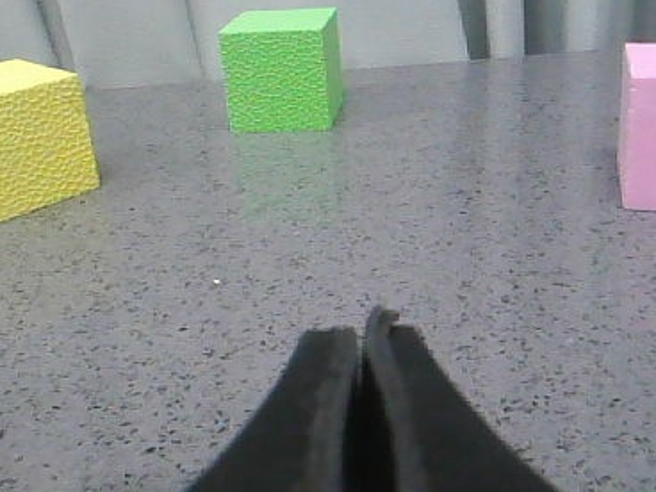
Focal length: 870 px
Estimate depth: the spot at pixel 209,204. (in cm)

About 41.7 cm

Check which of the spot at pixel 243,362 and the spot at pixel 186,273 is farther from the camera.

The spot at pixel 186,273

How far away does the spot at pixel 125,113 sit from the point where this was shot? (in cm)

About 56.9 cm

